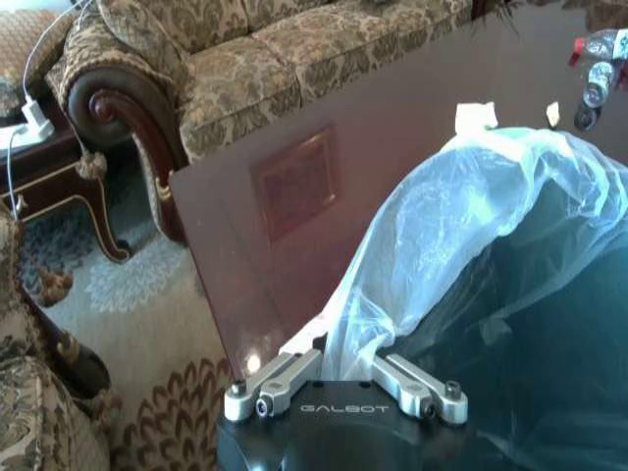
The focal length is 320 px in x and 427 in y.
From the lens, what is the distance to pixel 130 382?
3.810 feet

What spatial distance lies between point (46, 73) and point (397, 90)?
136.8cm

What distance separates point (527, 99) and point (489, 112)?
0.200m

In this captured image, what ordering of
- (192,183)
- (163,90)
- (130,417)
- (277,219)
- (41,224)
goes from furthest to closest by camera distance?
(41,224)
(163,90)
(130,417)
(192,183)
(277,219)

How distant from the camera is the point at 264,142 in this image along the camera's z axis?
38.27 inches

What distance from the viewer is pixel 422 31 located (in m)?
1.629

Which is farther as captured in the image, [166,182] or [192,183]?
[166,182]

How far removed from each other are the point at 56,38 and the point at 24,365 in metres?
1.184

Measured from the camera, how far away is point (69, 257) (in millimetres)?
1562

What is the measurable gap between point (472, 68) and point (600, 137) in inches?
16.65

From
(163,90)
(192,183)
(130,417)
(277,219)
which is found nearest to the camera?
(277,219)

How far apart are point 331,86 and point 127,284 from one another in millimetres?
1140

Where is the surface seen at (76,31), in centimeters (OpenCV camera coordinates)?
(-98.4, -62.6, 130.3)

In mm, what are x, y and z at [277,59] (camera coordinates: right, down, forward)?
(-186, -618, 1484)

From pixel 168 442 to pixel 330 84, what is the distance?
1.234m

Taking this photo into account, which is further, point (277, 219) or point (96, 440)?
point (96, 440)

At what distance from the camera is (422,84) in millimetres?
1057

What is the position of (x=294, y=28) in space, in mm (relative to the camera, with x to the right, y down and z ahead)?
(-117, -811, 1662)

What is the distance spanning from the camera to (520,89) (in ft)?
3.152

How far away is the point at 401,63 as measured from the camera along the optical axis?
1.164m

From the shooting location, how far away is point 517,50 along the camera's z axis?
3.665 feet

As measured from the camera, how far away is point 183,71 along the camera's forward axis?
4.469ft

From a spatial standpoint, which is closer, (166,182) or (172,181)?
(172,181)
